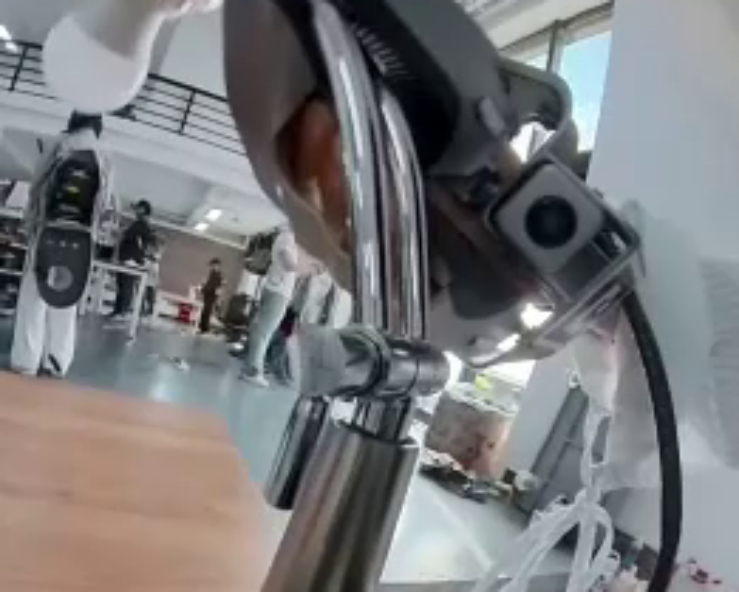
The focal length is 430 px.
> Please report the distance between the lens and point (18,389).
around 59.2 cm
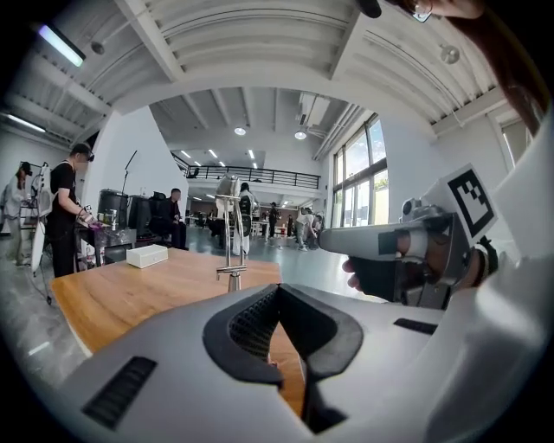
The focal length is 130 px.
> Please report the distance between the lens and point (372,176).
around 334.3 cm
